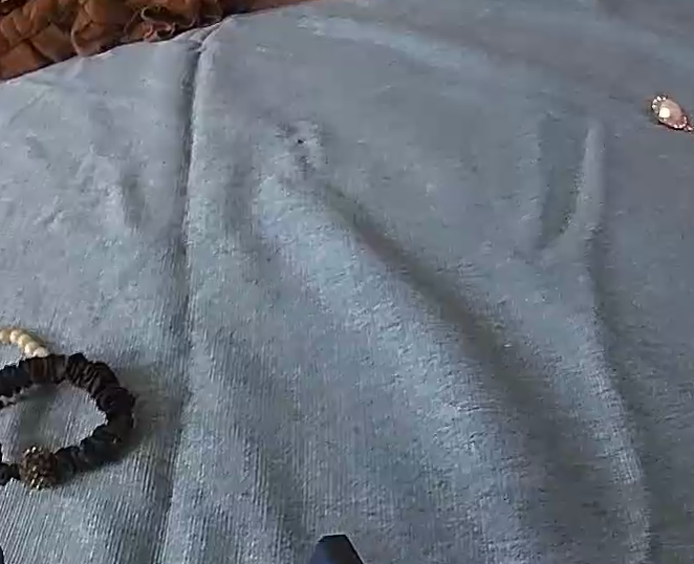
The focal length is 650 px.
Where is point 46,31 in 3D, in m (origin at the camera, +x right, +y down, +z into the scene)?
(-0.211, -0.198, 0.424)

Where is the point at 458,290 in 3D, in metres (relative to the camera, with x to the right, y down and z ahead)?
(0.039, 0.002, 0.220)

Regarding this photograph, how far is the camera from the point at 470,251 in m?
0.232

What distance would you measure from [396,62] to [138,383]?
9.23 inches

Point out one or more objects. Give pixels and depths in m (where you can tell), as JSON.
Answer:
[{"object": "blue cloth", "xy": [375, 388], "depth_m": 0.194}, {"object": "dark scrunchie bracelet", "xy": [50, 419]}]

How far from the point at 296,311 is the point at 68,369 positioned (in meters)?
0.080

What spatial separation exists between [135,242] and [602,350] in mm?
183

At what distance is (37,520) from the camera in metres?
0.166

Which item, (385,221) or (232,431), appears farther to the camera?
(385,221)

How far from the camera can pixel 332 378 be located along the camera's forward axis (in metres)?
0.198

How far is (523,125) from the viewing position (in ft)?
0.952

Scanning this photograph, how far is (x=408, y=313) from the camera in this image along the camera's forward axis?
8.43 inches

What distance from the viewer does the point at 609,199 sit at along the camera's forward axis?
247mm

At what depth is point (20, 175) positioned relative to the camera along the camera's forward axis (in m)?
0.306

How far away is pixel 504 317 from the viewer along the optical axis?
209 mm

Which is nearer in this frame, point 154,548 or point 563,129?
point 154,548

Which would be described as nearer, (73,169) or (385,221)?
(385,221)

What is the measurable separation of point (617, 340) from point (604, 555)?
73 mm
